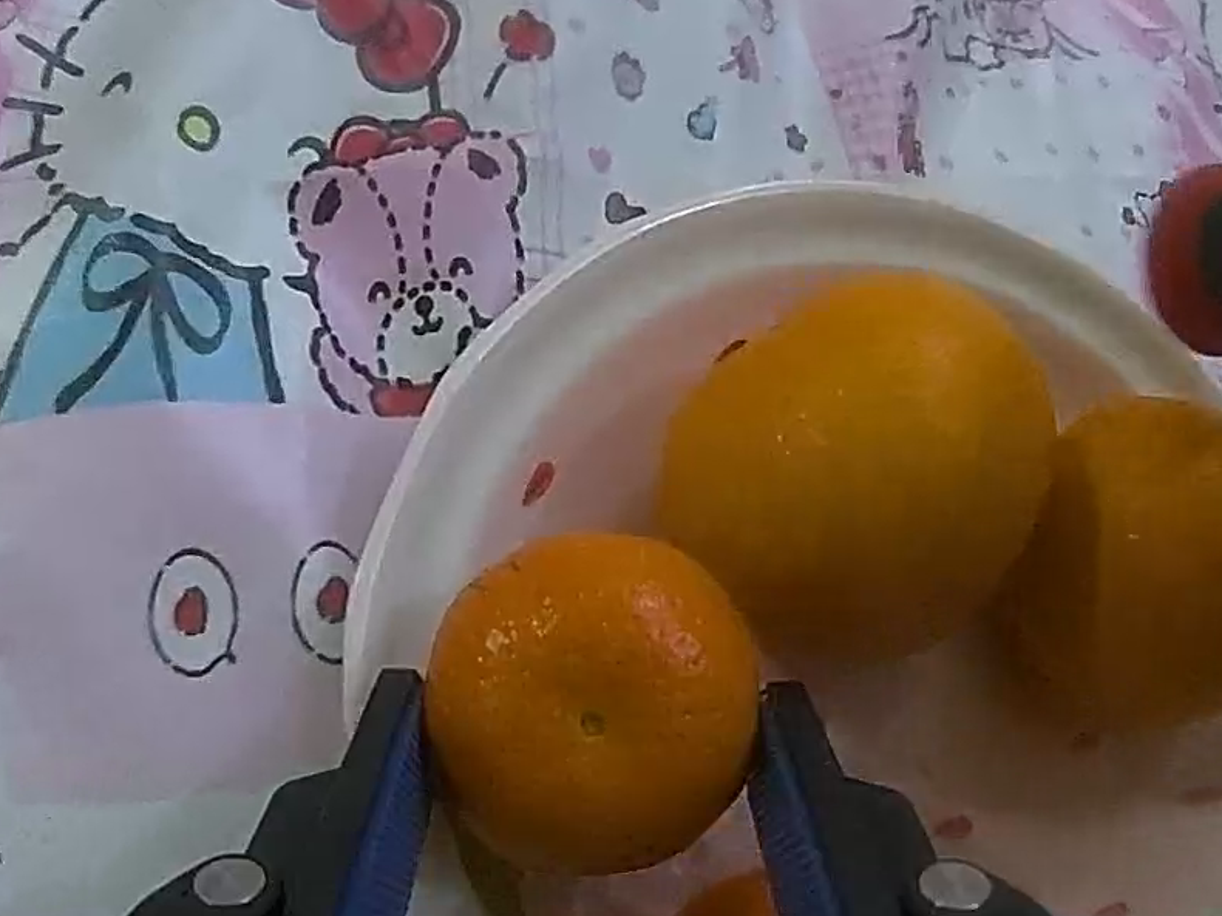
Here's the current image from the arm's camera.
### In image pixel coordinates, with x growing rightward, does the tomato at <1191, 257> have a larger x value than the small orange mandarin at <592, 702>?
yes

### Ranked by vertical place in the image, with rank 1 nearest the top edge, which of the small orange mandarin at <592, 702> or the tomato at <1191, 257> has the higher-numbered rank?
the small orange mandarin

### Turn the image a quarter turn anticlockwise: which of the small orange mandarin at <592, 702> or the tomato at <1191, 257> is then nearer the left-hand edge?
the tomato

### If the arm must grab whichever item is horizontally nearer the left edge of the image, which does it take, the small orange mandarin at <592, 702> or the tomato at <1191, 257>?
the small orange mandarin

